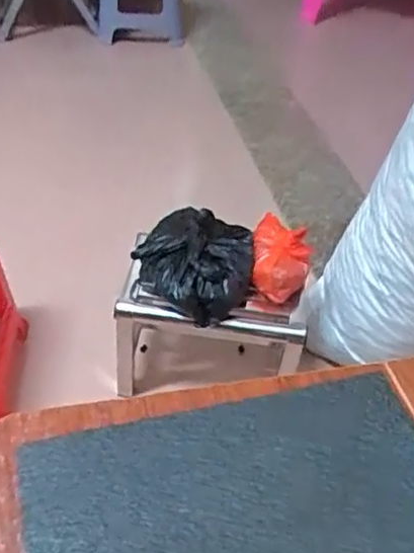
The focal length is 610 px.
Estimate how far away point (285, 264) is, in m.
0.95
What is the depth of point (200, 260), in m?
0.91
